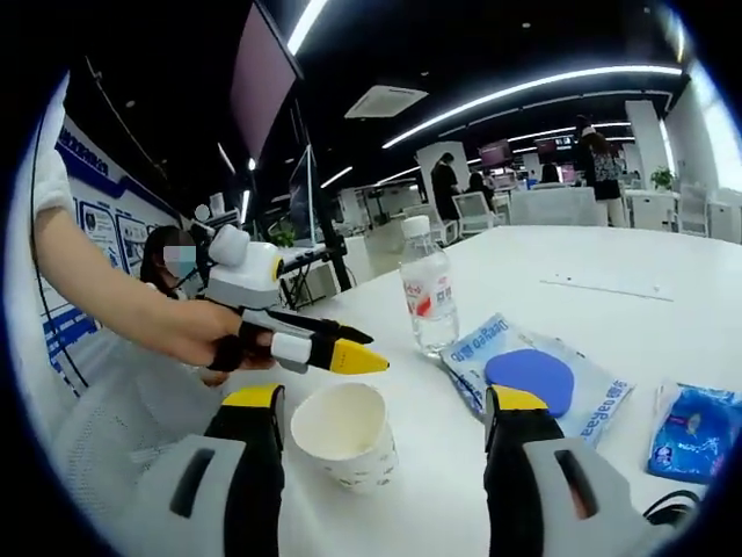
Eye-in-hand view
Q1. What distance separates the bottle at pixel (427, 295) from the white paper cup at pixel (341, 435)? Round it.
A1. around 17 cm

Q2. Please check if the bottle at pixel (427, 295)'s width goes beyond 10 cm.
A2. no

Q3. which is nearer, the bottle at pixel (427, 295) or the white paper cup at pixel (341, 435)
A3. the white paper cup

